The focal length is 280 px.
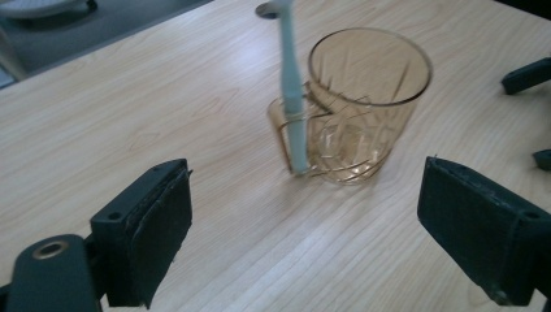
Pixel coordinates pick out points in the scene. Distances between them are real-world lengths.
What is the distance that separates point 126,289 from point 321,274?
0.163 metres

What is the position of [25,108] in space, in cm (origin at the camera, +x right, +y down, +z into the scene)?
(-28.2, -5.4, 31.5)

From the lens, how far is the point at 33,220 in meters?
0.236

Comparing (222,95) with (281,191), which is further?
(222,95)

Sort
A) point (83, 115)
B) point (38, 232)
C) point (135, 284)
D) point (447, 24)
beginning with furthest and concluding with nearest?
1. point (447, 24)
2. point (83, 115)
3. point (38, 232)
4. point (135, 284)

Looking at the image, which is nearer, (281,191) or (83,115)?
(281,191)

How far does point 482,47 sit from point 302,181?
0.970 feet

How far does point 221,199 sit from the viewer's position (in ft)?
0.790

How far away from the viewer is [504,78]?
0.291 m

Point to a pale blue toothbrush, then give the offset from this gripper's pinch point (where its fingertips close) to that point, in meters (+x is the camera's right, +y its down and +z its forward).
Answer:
(293,98), offset (0.001, -0.042, 0.053)

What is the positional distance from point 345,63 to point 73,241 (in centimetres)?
20.9

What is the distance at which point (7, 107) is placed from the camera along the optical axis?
1.040ft

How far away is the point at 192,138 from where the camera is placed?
0.280 m

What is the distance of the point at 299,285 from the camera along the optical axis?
0.199 m

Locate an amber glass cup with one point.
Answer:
(363, 111)

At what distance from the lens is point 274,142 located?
273mm

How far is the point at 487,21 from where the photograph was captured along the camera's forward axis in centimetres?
37.5

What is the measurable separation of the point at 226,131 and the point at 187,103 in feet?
0.208

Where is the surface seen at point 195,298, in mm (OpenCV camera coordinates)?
(-56, 100, 197)
